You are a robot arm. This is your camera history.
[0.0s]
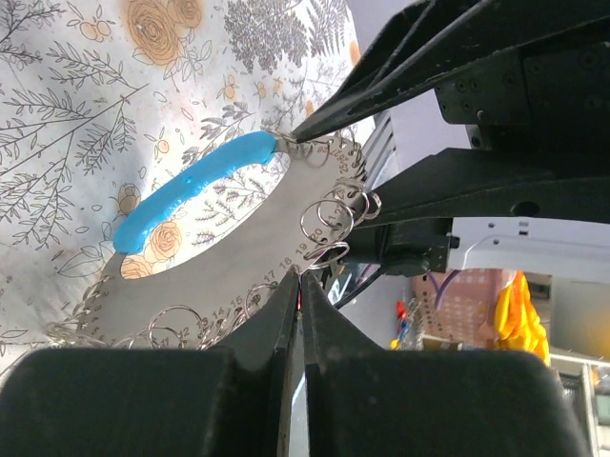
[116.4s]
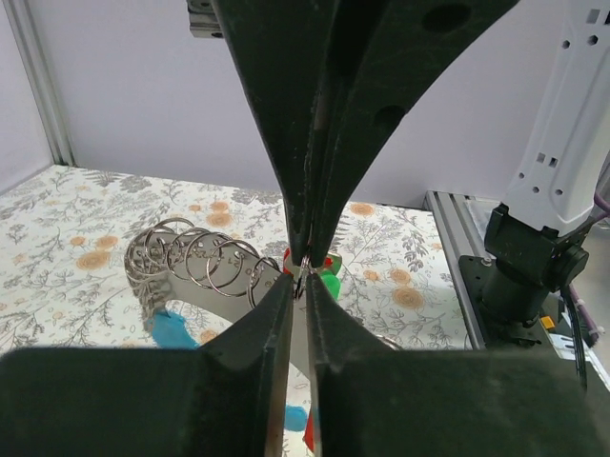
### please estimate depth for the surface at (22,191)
60.8cm

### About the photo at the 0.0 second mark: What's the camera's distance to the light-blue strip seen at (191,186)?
21.5cm

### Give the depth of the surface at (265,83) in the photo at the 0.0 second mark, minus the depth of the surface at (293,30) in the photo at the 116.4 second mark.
29.3cm

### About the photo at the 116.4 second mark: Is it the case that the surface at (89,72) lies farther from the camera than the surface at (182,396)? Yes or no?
yes

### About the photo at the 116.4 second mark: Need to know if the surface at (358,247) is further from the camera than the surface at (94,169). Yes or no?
no

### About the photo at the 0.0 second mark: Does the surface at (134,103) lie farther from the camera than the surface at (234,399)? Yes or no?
yes

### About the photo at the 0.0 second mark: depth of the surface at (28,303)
18.8cm

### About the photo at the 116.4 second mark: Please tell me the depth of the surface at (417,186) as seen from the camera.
71.6cm

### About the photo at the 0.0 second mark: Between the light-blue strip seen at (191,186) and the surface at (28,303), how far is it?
10.3cm

